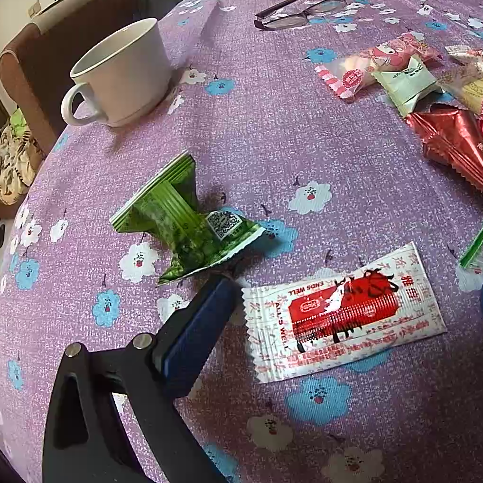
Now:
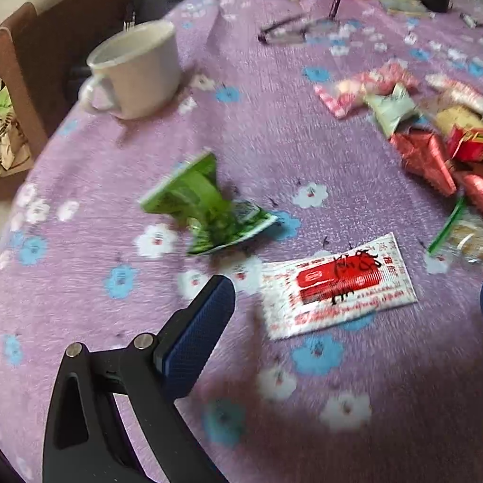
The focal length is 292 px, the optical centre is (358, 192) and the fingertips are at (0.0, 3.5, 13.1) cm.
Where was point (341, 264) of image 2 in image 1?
[345, 290]
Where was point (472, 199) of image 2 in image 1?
out of view
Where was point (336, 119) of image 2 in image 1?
[342, 102]
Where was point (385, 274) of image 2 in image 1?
[403, 299]
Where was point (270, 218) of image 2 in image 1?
[257, 230]
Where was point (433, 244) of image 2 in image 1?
[467, 253]
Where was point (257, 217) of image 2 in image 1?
[242, 230]
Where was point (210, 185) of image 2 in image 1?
[179, 196]
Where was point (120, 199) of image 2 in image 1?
[106, 215]
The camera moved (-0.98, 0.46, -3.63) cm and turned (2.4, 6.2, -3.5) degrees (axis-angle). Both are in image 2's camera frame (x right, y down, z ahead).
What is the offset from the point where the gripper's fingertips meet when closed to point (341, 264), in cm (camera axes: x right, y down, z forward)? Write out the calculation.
In image 1: (345, 290)
Lens distortion: small
With the camera's turn undone = (345, 290) rotated by (-2.4, -6.2, 3.5) degrees = (306, 303)
Disparity in y = 303 - 264 = 39 px
Pixels from centre = 303 - 192 = 111 px
Depth = (focal length × move down - pixels from centre × move ahead) / disparity = (292 × 0.46 - 111 × (-3.63)) / 39 = (134.32 - (-402.93)) / 39 = 537.25 / 39 = 13.8 cm
Right of the camera = (x - centre x) × depth / focal length = (341 - 358) × 13.8 / 292 = -0.8 cm
Down from the camera = (y - centre y) × depth / focal length = (264 - 192) × 13.8 / 292 = 3.4 cm
Offset = (right, down, depth) - fingertips = (-0.8, 3.4, 13.8) - (0.0, 3.5, 13.1) = (-0.8, -0.1, 0.7) cm
Is that point where the fingertips would close? maybe
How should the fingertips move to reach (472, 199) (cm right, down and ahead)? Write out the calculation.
In image 1: out of view, so can't triangulate
Depth by eye ≈ 15.3 cm
Right of the camera ≈ 6.3 cm
Down from the camera ≈ 0.4 cm
Offset = (right, down, depth) - fingertips = (6.3, 0.4, 15.3) - (0.0, 3.5, 13.1) = (6.3, -3.1, 2.2) cm
Is that point where the fingertips would close? no
